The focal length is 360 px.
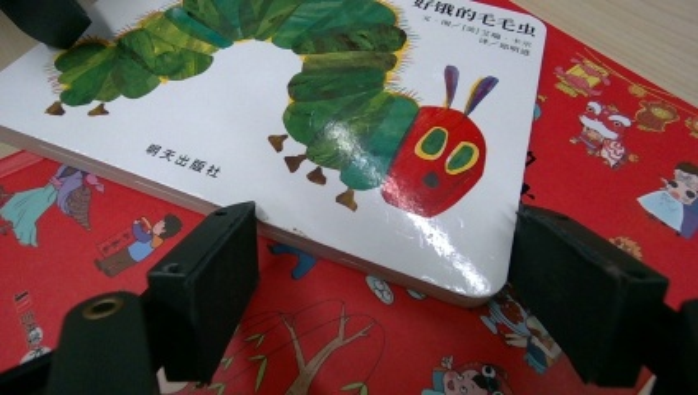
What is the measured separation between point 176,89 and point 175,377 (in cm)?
8.4

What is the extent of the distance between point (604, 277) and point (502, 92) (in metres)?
0.071

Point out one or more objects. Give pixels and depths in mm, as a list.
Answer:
- green caterpillar (313,117): 105 mm
- red picture book (371,346): 93 mm

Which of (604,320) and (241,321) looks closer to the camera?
(604,320)

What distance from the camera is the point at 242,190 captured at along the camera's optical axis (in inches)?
3.64

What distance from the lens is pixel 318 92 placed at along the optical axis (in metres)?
0.111

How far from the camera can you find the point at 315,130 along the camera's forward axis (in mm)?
102

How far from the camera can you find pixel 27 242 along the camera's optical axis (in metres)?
0.109

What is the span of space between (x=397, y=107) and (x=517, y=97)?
0.039 m

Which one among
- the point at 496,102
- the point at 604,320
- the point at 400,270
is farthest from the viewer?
the point at 496,102

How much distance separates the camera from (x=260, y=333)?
9.5cm

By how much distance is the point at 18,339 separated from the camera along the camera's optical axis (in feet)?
0.310

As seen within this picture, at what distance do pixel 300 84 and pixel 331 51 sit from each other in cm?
2.1

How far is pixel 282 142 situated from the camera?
0.100 m

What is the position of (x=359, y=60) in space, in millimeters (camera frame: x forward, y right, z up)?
(121, 4, 46)

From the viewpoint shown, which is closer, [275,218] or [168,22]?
[275,218]

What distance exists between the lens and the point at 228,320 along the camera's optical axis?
7.3 cm

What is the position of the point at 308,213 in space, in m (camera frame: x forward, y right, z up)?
(0.090, -0.010, -0.004)
